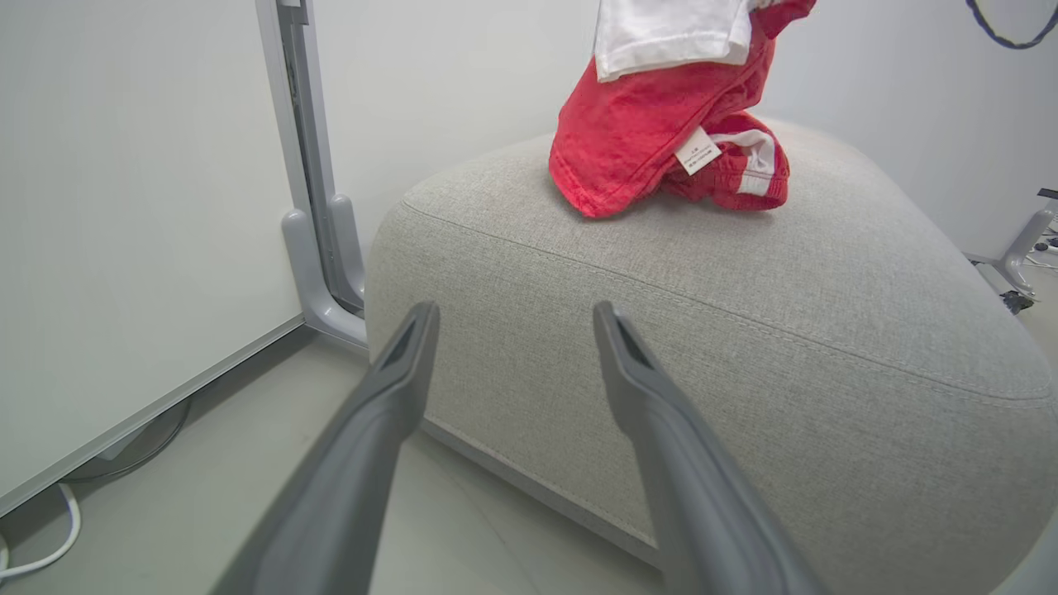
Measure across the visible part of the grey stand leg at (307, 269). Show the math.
Actual size ≈ 19.4 cm
Edge pixels: (283, 223), (344, 339)
Apparent size = sqrt((344 - 283)^2 + (339 - 223)^2) = 131 px
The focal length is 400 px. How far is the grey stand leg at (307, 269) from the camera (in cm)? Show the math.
Depth = focal length * actual size / apparent size = 400 * 19.4 / 131 = 59.2 cm
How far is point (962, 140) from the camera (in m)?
0.956
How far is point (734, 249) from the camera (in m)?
0.293
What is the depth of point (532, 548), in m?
0.447
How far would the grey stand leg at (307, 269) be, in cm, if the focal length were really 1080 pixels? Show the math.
Depth = focal length * actual size / apparent size = 1080 * 19.4 / 131 = 159.9 cm
